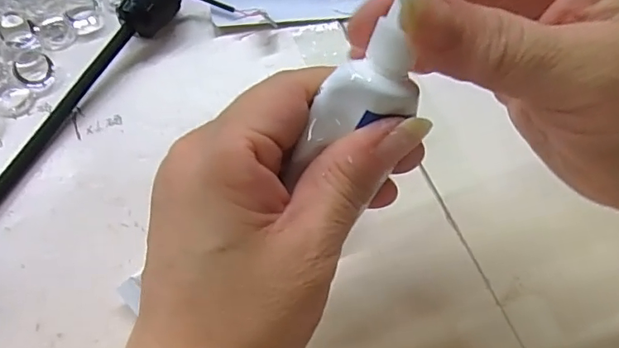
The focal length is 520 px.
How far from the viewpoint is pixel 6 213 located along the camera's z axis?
250 mm

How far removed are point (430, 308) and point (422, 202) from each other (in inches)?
2.02

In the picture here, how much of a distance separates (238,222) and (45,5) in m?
0.236

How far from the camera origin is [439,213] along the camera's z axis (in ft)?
0.862

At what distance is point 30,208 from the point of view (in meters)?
0.253

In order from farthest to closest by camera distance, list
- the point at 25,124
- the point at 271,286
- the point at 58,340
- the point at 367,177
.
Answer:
the point at 25,124
the point at 58,340
the point at 367,177
the point at 271,286

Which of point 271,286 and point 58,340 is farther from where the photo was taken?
point 58,340

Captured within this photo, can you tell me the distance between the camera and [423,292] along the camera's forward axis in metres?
0.249

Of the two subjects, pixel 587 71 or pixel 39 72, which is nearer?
pixel 587 71

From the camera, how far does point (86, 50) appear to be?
11.66 inches

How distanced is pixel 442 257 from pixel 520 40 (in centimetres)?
13.4

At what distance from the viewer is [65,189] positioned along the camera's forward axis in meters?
0.259

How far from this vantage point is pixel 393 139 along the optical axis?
0.156 meters

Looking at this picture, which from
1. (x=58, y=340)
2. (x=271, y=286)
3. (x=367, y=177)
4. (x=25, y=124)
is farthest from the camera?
(x=25, y=124)

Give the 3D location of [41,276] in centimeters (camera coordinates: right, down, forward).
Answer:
(-12.7, 4.9, 24.0)

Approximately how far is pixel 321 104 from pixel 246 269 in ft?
0.185

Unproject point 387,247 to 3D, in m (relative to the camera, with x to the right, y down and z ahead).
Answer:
(0.037, 0.036, 0.255)

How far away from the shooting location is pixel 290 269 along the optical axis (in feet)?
0.462

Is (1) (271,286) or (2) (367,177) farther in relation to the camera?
(2) (367,177)

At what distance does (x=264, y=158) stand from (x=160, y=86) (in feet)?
0.544

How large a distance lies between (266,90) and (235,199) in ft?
0.118

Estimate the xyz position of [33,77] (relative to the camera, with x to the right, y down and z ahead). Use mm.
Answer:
(-152, -53, 279)

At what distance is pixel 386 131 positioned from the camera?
6.15 inches
